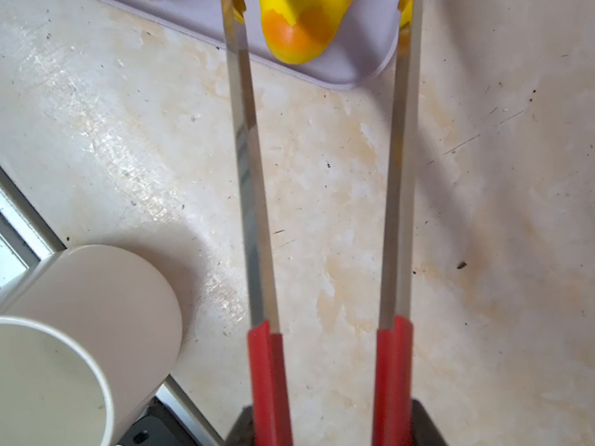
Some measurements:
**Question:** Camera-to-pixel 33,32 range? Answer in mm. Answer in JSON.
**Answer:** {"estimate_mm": 226}

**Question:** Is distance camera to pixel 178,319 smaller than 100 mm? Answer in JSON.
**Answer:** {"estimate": false}

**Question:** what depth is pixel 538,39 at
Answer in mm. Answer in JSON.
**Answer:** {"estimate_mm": 225}

